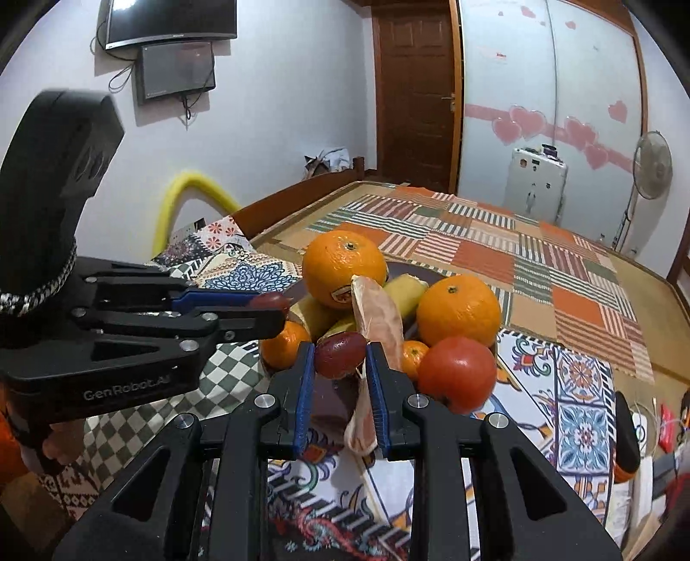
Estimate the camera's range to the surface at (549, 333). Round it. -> 0.44 m
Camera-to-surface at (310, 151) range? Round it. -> 1.84 m
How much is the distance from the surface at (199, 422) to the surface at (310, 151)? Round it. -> 2.08 m
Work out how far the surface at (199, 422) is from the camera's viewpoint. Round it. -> 0.07 m
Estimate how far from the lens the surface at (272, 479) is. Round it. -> 0.13 m
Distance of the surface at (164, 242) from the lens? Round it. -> 1.08 m
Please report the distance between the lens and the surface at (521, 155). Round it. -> 1.14 m
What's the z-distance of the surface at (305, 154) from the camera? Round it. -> 1.81 m
